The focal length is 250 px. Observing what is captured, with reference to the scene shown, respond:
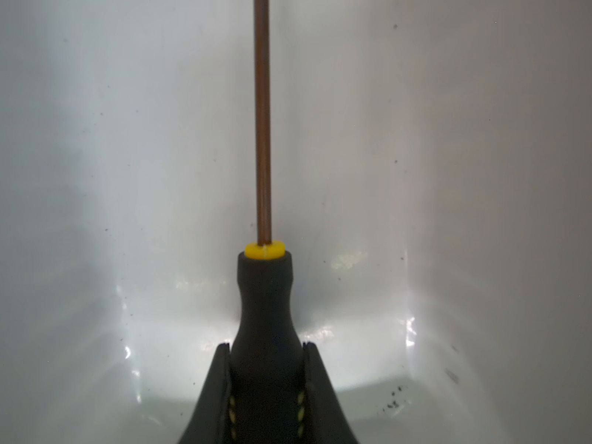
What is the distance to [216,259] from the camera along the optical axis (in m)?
0.106

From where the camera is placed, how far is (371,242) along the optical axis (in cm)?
11.0

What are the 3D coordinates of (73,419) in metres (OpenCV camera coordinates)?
(-0.084, 0.070, 0.089)

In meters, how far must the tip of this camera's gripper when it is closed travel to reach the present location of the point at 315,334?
0.028

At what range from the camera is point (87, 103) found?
8.9 cm

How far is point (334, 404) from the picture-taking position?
0.222ft

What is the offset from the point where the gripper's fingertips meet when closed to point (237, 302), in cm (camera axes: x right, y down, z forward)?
(-1.8, -1.4, 1.6)

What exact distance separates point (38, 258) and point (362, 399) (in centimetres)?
14.7

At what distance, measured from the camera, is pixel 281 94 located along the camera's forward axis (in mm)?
95

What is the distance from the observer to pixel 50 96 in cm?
8.3

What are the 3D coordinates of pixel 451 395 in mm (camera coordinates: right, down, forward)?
(61, 64, 106)

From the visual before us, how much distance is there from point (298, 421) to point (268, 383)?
16 mm

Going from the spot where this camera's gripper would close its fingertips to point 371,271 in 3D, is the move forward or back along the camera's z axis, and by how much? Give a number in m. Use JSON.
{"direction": "forward", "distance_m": 0.018}

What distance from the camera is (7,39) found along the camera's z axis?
0.234ft

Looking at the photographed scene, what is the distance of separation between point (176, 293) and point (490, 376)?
12.0 cm

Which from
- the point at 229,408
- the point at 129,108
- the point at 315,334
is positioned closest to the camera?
the point at 229,408

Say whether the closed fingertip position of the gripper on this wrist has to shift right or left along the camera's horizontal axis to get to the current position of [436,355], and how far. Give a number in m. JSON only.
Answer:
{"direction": "right", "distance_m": 0.067}

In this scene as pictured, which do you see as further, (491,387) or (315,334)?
(315,334)

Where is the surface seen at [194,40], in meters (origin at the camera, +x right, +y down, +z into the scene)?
(-0.038, -0.064, 0.088)

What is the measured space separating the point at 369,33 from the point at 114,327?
155mm

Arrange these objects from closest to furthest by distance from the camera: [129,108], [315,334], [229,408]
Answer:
1. [229,408]
2. [129,108]
3. [315,334]

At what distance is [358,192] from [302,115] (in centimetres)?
3.7

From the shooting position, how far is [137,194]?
0.321 ft

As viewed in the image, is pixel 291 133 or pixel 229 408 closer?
pixel 229 408

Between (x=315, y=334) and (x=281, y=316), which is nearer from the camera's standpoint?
(x=281, y=316)

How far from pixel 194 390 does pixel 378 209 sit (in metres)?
0.117

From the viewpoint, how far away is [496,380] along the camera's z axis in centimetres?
8.5
